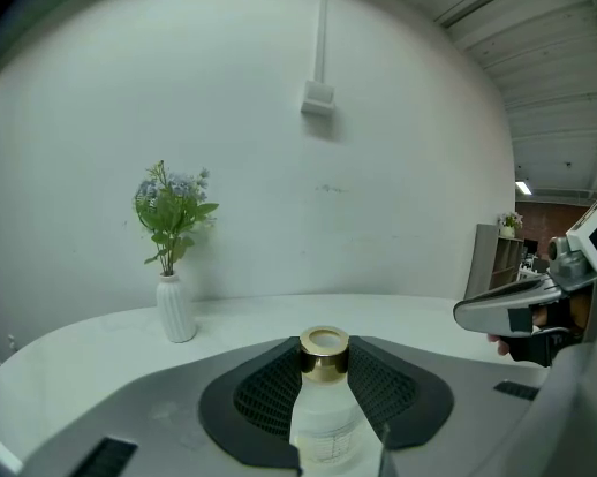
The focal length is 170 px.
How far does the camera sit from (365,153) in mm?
491

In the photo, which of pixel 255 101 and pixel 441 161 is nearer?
pixel 255 101

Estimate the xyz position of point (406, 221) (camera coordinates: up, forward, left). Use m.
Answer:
(0.065, 0.548, -0.379)

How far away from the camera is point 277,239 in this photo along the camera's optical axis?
46.2cm

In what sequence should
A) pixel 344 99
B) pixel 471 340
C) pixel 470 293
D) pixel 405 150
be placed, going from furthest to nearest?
pixel 470 293 → pixel 405 150 → pixel 344 99 → pixel 471 340

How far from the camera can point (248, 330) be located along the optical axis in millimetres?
313

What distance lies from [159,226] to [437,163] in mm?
898

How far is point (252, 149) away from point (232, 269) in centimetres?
31.3

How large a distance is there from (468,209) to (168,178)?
1123 mm

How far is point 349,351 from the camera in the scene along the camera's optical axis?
0.092 metres

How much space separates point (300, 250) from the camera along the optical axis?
0.479 meters

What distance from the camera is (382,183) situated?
0.513 m

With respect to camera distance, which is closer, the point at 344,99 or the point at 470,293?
the point at 344,99

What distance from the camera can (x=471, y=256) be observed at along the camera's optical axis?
0.680 metres

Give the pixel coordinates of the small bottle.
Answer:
(323,430)

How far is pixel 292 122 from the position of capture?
17.21 inches

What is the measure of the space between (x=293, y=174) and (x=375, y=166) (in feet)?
0.869

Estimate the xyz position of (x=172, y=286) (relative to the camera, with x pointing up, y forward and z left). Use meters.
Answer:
(-0.076, 0.258, 0.214)
